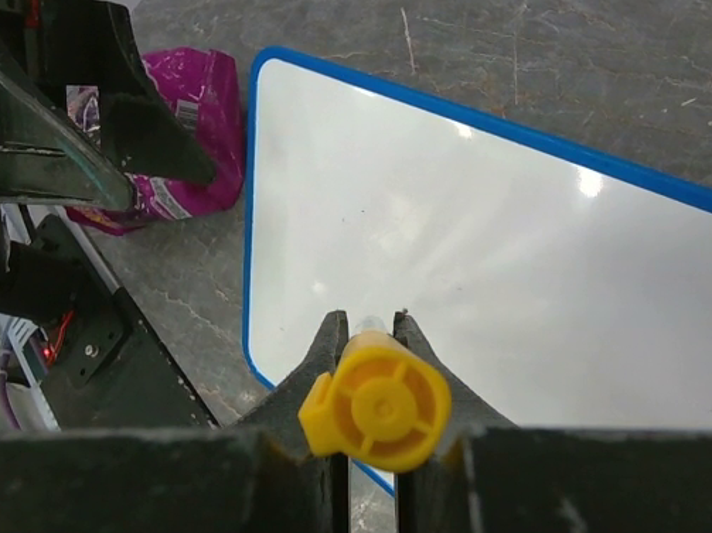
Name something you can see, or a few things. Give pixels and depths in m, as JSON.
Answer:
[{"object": "purple packet", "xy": [221, 119], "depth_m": 0.455}, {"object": "whiteboard", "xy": [554, 274], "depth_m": 0.200}]

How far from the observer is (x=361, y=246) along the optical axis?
10.39 inches

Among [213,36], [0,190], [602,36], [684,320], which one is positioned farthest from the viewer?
[213,36]

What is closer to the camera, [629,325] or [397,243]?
[629,325]

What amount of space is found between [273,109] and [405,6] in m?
0.225

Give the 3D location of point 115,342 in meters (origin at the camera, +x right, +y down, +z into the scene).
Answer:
(-0.200, 0.064, 0.470)

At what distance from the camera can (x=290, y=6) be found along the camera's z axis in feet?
1.679

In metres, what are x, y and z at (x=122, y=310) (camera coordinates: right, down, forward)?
(-0.203, 0.038, 0.489)

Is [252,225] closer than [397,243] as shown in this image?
No

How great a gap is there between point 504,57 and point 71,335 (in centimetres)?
42.5

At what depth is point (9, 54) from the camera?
0.243 metres

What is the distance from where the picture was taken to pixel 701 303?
16.8 cm

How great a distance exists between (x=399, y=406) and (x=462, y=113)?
0.522ft

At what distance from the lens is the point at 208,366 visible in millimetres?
426

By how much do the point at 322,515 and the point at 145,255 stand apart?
48.3cm

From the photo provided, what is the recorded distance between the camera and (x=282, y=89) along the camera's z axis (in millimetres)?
270

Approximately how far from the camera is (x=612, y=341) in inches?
7.55

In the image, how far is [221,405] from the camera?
40.9 centimetres
